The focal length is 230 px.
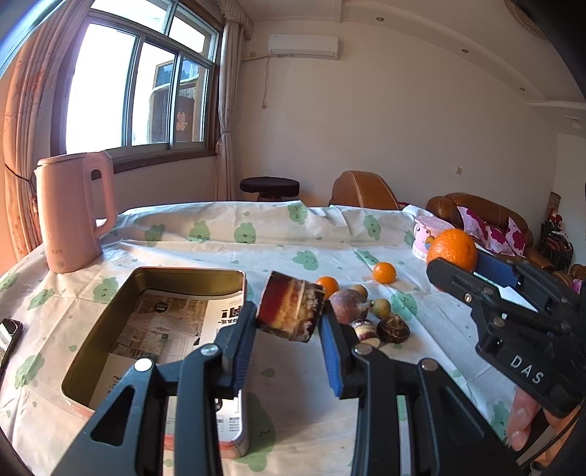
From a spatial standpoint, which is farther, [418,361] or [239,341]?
[418,361]

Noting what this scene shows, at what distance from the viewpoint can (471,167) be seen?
6.642ft

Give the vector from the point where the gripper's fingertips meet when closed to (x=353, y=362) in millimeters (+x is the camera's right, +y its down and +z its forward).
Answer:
(25, 8, -56)

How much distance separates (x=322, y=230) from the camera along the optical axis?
0.459 m

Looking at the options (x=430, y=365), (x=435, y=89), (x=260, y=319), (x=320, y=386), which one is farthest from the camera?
(x=435, y=89)

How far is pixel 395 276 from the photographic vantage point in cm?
33.5

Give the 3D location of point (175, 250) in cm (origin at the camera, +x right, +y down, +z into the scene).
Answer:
(-20.1, -0.1, 37.1)

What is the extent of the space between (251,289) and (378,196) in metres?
1.269

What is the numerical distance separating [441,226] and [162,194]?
5.573ft

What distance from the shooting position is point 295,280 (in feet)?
0.363

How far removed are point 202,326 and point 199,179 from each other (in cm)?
202.8

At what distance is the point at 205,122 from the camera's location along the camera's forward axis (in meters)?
1.915

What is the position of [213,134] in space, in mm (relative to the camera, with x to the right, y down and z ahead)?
(-775, -1228, 2059)

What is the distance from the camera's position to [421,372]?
61 millimetres

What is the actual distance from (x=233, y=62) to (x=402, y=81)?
6.290ft

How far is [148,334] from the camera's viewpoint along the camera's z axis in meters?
0.203

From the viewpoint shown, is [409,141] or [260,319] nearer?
[260,319]

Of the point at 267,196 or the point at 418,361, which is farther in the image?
the point at 267,196

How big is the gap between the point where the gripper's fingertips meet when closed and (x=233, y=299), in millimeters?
153

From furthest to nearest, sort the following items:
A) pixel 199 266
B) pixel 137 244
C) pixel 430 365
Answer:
pixel 137 244
pixel 199 266
pixel 430 365

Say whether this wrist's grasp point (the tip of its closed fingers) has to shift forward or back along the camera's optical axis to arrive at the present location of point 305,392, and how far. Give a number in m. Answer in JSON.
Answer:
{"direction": "forward", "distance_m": 0.039}

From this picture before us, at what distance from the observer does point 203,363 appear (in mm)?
68

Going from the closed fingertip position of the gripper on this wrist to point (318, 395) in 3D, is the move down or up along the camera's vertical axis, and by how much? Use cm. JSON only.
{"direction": "down", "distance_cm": 9.3}

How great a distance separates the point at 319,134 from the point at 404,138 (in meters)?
1.014

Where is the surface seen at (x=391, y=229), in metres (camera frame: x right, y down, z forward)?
(0.255, -0.052, 0.500)

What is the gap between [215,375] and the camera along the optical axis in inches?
2.68

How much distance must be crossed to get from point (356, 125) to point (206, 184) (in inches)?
69.08
